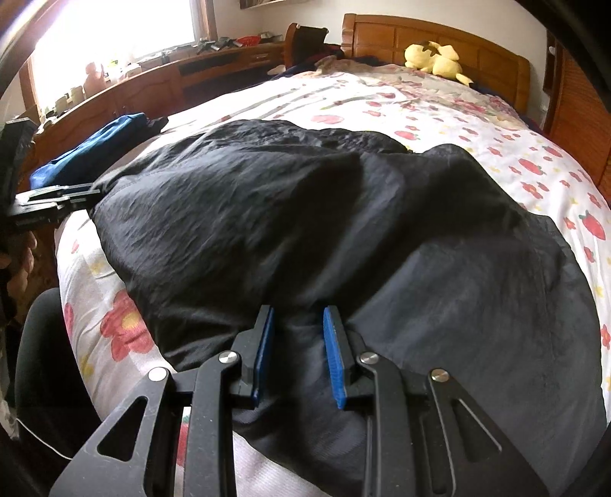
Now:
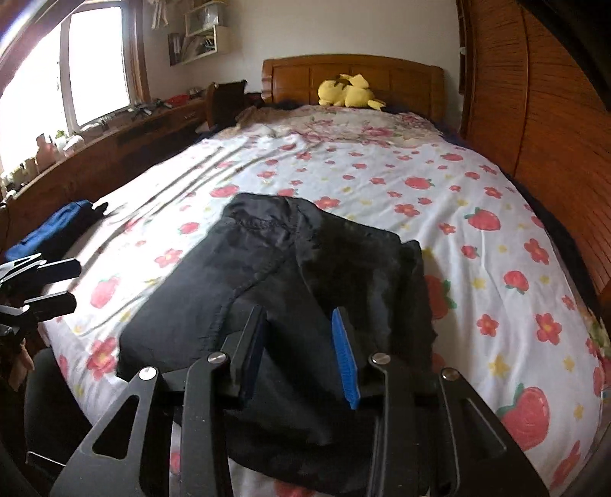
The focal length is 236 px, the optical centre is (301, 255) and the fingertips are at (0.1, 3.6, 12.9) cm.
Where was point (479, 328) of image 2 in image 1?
[602, 339]
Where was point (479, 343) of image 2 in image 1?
[601, 355]
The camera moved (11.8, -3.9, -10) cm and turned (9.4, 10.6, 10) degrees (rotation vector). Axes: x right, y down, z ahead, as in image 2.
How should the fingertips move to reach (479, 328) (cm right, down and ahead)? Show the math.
In image 1: (602, 339)
Lens distortion: too large to triangulate
Depth by eye ≈ 21.8 cm
Right of the camera ≈ 21.9 cm
Down from the camera ≈ 9.0 cm
Offset = (right, down, depth) - fingertips = (21.9, 9.0, 21.8) - (0.1, 3.6, 12.9) = (21.8, 5.4, 8.9) cm
Between the fingers? no
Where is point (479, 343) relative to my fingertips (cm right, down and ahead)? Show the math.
In image 1: (601, 355)
Lens distortion: too large to triangulate
Depth by eye ≈ 20.3 cm
Right of the camera ≈ 20.9 cm
Down from the camera ≈ 10.3 cm
Offset = (right, down, depth) - fingertips = (20.9, 10.3, 20.3) - (0.1, 3.6, 12.9) = (20.8, 6.7, 7.4) cm
Between the fingers? no
